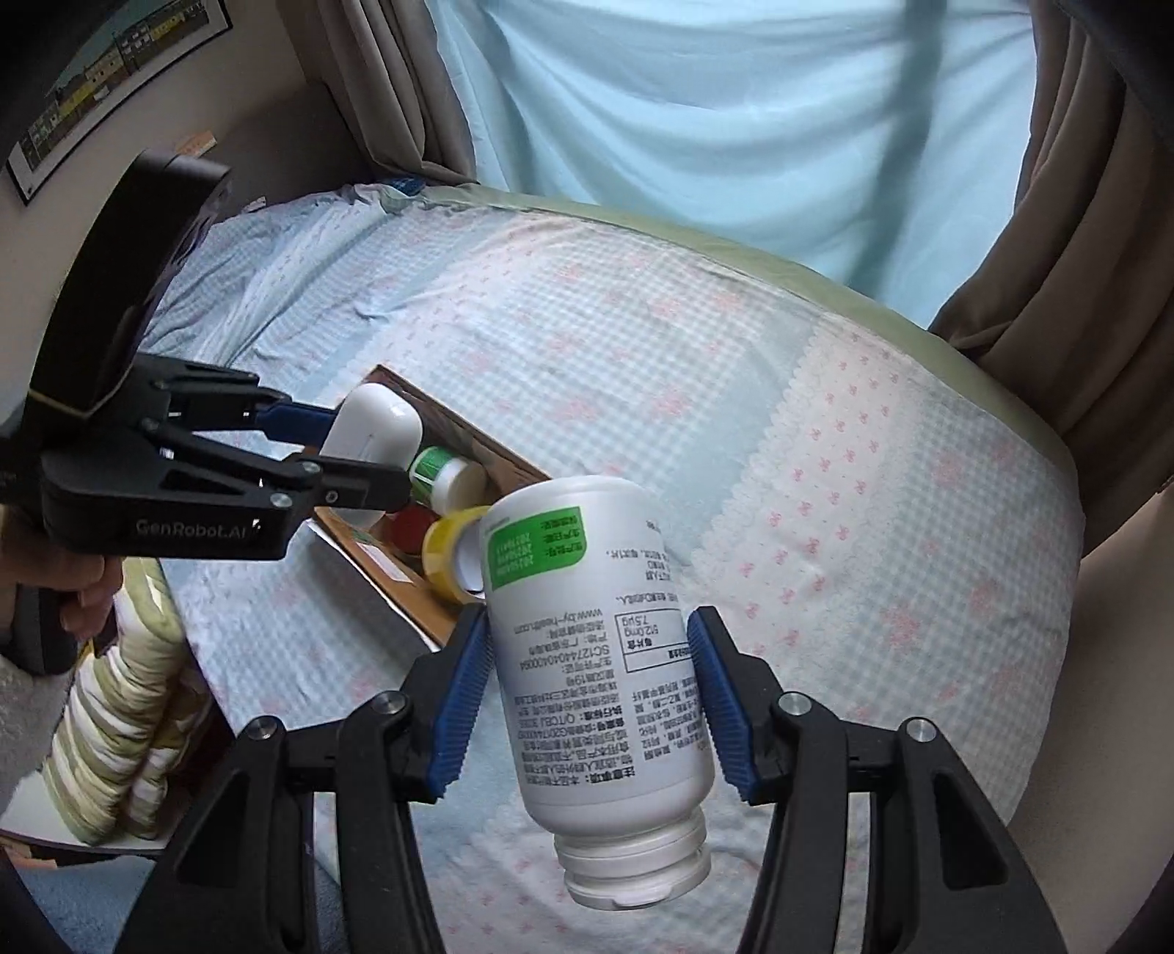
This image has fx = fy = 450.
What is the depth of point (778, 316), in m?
0.54
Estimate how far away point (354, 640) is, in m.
0.44
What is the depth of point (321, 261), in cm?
78.5
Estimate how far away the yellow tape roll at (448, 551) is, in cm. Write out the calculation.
Real size ≈ 8.1 cm
Edges: (449, 601), (457, 510)
Size in the image = √((457 − 449)² + (601 − 510)²) = 91 px
Depth = focal length × real size ÷ size in the image = 450 × 8.1 ÷ 91 = 40.1 cm
